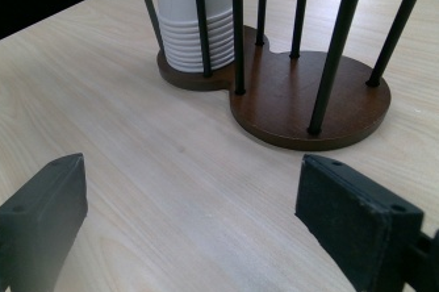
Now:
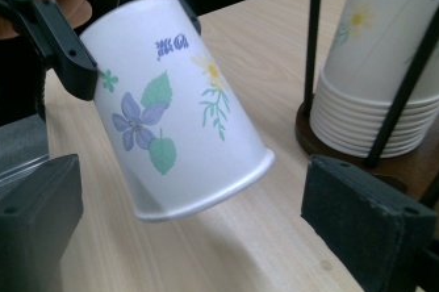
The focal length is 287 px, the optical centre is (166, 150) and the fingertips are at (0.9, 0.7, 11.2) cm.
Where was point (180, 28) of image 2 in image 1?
out of view
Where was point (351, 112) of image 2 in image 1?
[179, 35]
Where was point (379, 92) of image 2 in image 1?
[188, 13]
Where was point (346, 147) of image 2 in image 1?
[188, 67]
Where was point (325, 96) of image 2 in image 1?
[163, 29]
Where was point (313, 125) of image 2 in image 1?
[167, 58]
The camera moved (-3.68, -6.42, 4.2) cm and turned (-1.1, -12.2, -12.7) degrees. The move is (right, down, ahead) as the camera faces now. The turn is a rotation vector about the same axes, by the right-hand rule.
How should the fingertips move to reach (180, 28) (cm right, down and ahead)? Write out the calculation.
Match in image 1: out of view, so can't triangulate
Depth ≈ 11.8 cm
Right of the camera = (x − centre x) × depth ÷ focal length = (180 − 166) × 11.8 ÷ 287 = 0.6 cm
Down from the camera = (y − centre y) × depth ÷ focal length = (28 − 150) × 11.8 ÷ 287 = -5.0 cm
Offset = (right, down, depth) − fingertips = (0.6, -5.0, 11.8) − (0.9, 0.7, 11.2) = (-0.3, -5.7, 0.6) cm
Would closing now pinch that exact spot? no
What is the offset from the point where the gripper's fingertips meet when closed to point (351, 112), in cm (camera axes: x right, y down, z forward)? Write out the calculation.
Match in image 1: (179, 35)
Lens distortion: small
Corrected for the turn = (179, 35) rotated by (1.1, 12.2, 12.7) degrees = (269, 36)
Shift in x = 269 − 351 = -82 px
Pixels from centre = 269 − 166 = 103 px
Depth = (focal length × move right − pixels from centre × move ahead) ÷ shift = (287 × (-3.68) − 103 × 4.2) ÷ (-82) = (-1056.16 − 432.6) ÷ (-82) = -1488.76 ÷ (-82) = 18.2 cm
Right of the camera ≈ 11.9 cm
Down from the camera ≈ -2.5 cm
Offset = (right, down, depth) − fingertips = (11.9, -2.5, 18.2) − (0.9, 0.7, 11.2) = (11.0, -3.2, 7.0) cm
Would closing now pinch that exact spot? no
